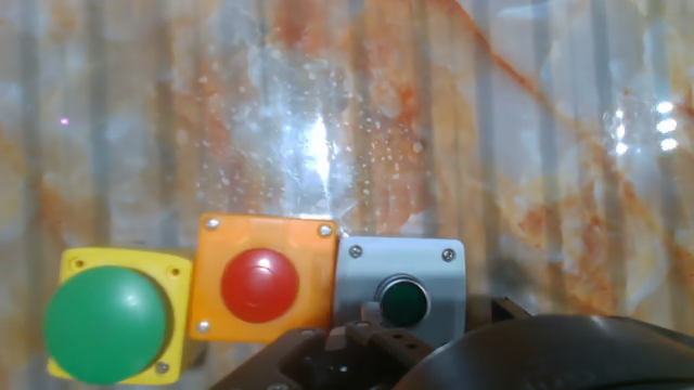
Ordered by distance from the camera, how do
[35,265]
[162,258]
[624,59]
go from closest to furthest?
[162,258] < [35,265] < [624,59]

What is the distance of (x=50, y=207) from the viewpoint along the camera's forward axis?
336 mm

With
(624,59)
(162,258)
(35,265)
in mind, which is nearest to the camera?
(162,258)

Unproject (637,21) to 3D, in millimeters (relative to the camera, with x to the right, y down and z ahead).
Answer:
(213, -132, 369)

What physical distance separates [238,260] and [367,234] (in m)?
0.114

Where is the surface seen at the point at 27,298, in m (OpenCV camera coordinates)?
(-0.221, 0.069, 0.332)

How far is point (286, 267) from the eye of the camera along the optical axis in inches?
10.40

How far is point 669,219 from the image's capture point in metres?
0.365

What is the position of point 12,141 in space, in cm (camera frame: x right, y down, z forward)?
(-23.4, -3.8, 33.6)

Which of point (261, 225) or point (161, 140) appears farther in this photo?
point (161, 140)

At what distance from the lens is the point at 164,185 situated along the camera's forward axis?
0.341m

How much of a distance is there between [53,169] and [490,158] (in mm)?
306

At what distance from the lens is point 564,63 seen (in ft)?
1.195

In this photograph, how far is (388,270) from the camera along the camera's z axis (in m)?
0.275

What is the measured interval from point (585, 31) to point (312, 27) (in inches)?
7.94

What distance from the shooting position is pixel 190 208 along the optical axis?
13.46 inches

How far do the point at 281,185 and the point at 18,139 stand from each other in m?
0.181

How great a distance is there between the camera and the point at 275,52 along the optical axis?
350 millimetres

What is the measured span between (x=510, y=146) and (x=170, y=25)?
25.7cm

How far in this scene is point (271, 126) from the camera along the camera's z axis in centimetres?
34.8

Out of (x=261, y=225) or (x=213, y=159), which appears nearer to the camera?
(x=261, y=225)

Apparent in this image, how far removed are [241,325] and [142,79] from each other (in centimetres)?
18.8

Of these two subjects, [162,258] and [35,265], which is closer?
[162,258]
